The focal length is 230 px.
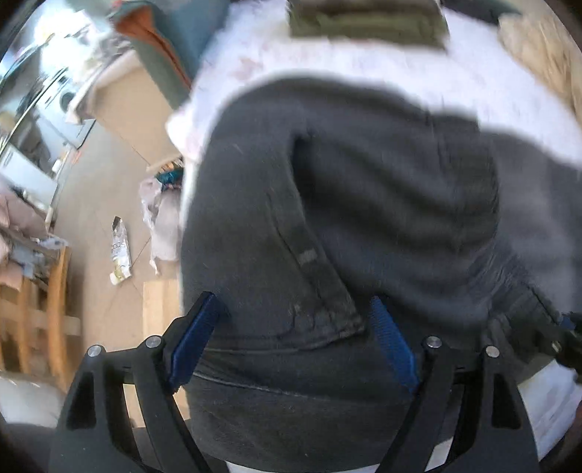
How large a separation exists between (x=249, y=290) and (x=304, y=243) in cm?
3.6

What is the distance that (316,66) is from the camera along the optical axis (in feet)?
0.92

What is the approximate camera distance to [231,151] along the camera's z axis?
0.438ft

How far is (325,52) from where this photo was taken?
0.958 ft

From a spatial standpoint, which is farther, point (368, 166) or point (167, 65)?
point (167, 65)

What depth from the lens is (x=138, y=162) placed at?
3.298ft

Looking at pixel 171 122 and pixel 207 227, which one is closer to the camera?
pixel 207 227

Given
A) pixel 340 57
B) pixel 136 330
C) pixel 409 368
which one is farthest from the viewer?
pixel 136 330

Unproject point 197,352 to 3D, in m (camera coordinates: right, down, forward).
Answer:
(-0.038, 0.047, 0.078)

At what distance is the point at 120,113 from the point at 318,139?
0.71 m

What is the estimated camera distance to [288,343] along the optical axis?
0.10 metres

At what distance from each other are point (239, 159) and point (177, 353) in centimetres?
10.9

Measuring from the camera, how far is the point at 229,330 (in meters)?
0.11

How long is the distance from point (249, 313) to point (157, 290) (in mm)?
613

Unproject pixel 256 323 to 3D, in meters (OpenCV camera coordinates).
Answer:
(-0.017, 0.044, 0.108)

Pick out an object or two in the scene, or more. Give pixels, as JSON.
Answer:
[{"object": "wooden chair", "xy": [51, 293]}, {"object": "olive-green folded garment", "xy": [365, 23]}]

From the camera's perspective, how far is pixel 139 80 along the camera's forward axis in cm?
39.1

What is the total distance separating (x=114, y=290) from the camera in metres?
0.76
